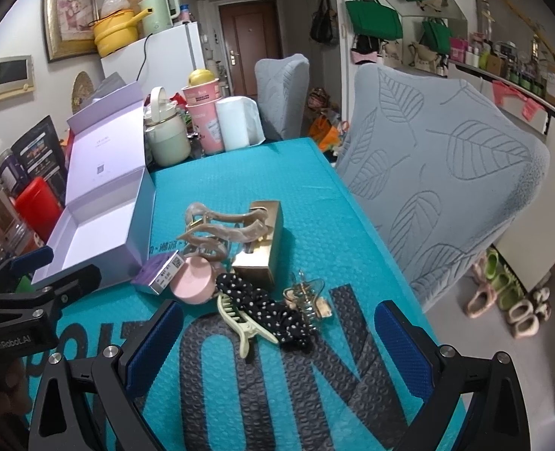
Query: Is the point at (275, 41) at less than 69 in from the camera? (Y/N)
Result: N.
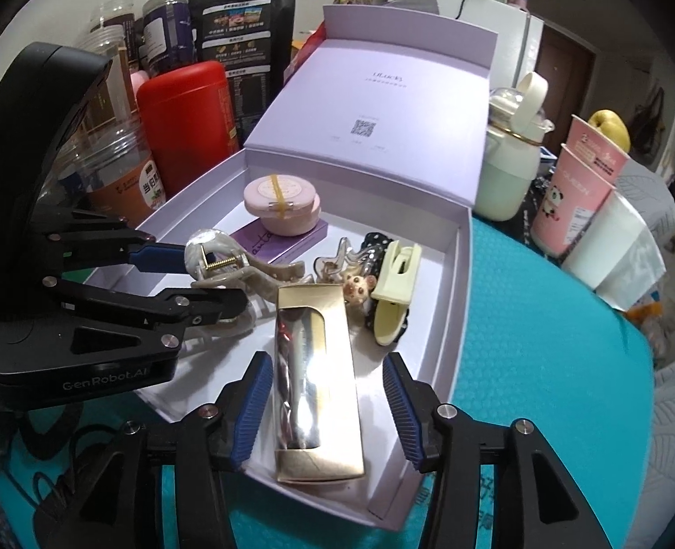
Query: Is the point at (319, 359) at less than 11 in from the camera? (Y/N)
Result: Y.
